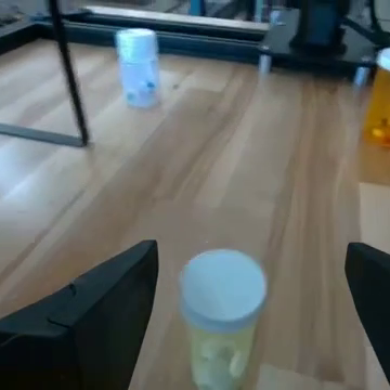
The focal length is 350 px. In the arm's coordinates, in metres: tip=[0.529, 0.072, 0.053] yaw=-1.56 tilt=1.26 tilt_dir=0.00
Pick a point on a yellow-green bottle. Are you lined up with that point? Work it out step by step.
Yellow-green bottle: pixel (221, 317)
Spot straight below the gripper: (259, 263)
Gap right in the image ≈ -0.011 m
Gap up in the image ≈ -0.018 m
Image right, in the arm's axes = (cos(yaw), sin(yaw)) = (cos(-1.56), sin(-1.56)) = (0.011, -1.000)
Image up, in the arm's axes = (-sin(yaw), cos(yaw)) = (1.000, 0.011)
Move = gap right × image right + gap up × image up = -0.011 × (0.011, -1.000) + (-0.018) × (1.000, 0.011) = (-0.018, 0.011) m
New position = tip + move = (0.529, 0.072) + (-0.018, 0.011) = (0.511, 0.083) m
Length of the move = √((-0.018)² + 0.011²) = 0.021 m
Lined up (within 0.02 m)? 0.021 ≥ 0.02, so no
